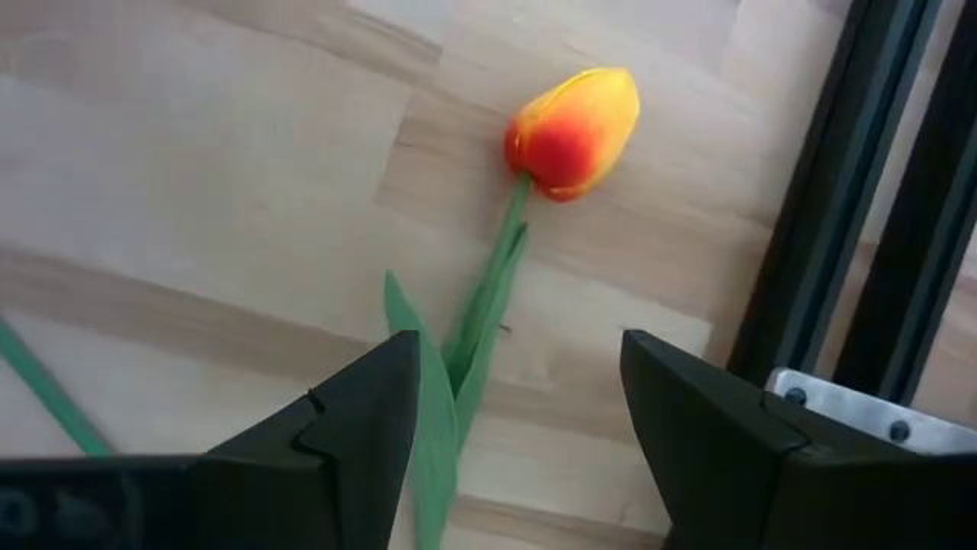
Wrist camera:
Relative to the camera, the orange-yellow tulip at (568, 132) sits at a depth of 15 centimetres.
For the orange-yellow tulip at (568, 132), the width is 3 centimetres.
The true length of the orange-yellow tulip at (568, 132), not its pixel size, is 4 centimetres.
